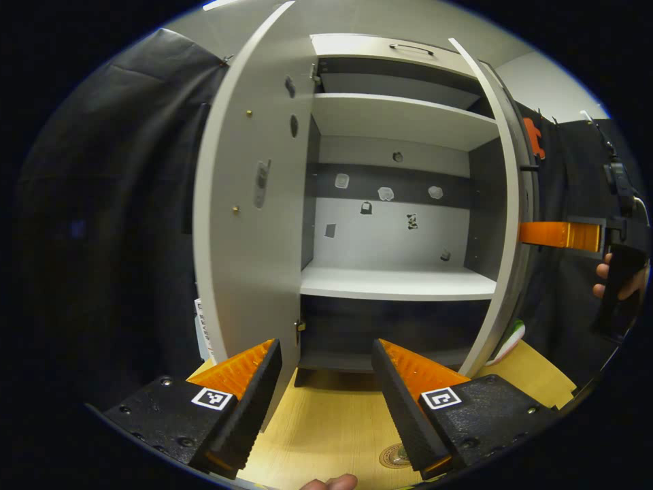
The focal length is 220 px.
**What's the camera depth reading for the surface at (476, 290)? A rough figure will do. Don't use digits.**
Fourteen inches.

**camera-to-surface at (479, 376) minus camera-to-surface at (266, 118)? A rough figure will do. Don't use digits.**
Nine inches.

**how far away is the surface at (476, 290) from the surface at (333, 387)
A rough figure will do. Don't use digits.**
Seventeen inches.

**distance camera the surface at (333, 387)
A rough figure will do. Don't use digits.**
Seventeen inches.

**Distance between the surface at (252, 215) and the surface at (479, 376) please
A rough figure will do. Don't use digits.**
Twenty-eight inches.

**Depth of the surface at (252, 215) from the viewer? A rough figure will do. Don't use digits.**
Seven inches.

